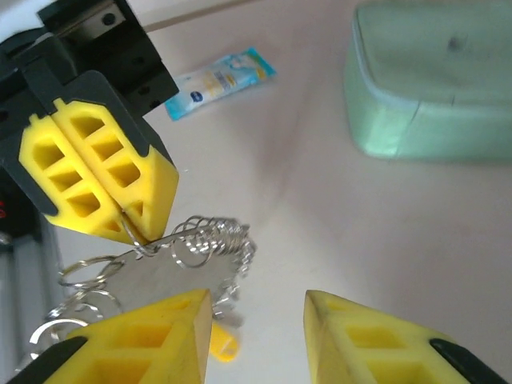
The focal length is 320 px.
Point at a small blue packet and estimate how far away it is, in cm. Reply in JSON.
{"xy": [235, 72], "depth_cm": 48.4}
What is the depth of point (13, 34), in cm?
13.8
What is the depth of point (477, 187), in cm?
36.6
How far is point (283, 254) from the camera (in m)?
0.328
